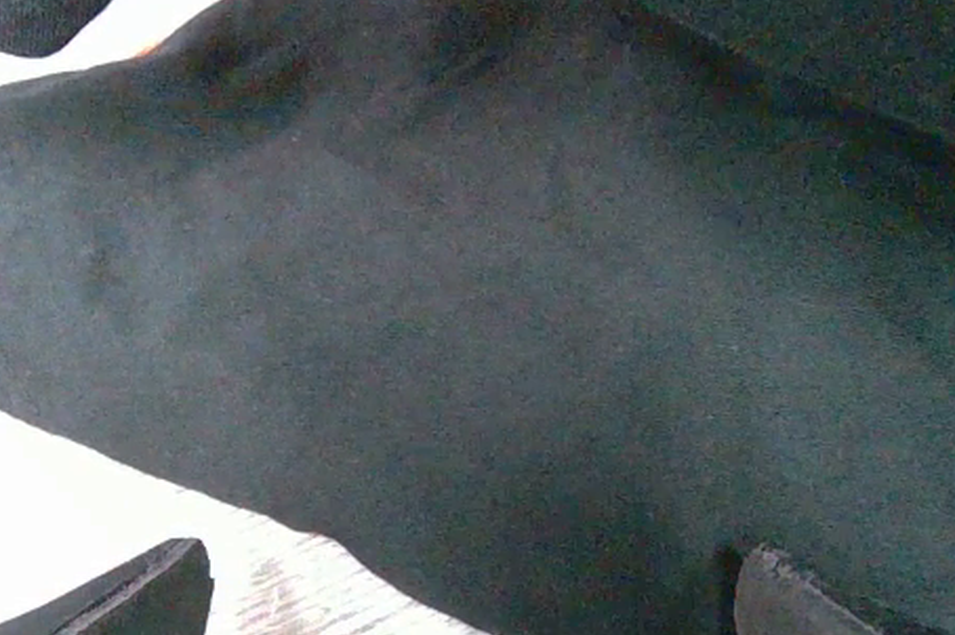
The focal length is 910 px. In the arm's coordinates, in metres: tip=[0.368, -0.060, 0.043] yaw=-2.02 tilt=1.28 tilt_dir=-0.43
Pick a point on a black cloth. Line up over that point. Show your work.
Black cloth: at (781, 358)
Spot straight below the gripper: (471, 593)
Offset right in the picture ≈ 0.054 m
Offset up in the picture ≈ 0.033 m
Picture right, in the arm's axes = (cos(yaw), sin(yaw)) = (cos(-2.02), sin(-2.02)) = (-0.434, -0.901)
Picture up, in the arm's axes = (-sin(yaw), cos(yaw)) = (0.901, -0.434)
Move = offset right × picture right + offset up × picture up = 0.054 × (-0.434, -0.901) + 0.033 × (0.901, -0.434) = (0.006, -0.063) m
New position = tip + move = (0.368, -0.060) + (0.006, -0.063) = (0.374, -0.123) m
Length of the move = √(0.006² + (-0.063)²) = 0.063 m
Lined up before moving (within 0.02 m)? 0.063 ≥ 0.02, so no
